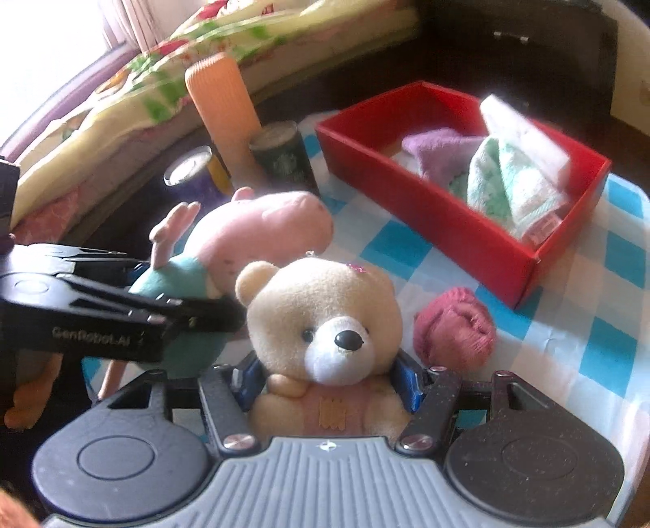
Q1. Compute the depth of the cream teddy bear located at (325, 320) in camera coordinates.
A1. 0.113 m

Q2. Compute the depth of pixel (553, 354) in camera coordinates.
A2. 0.179 m

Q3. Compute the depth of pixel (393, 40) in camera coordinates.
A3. 0.587 m

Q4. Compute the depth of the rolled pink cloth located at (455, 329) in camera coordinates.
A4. 0.172 m

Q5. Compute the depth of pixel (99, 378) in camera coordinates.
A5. 0.274 m

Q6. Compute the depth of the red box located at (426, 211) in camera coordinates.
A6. 0.242 m

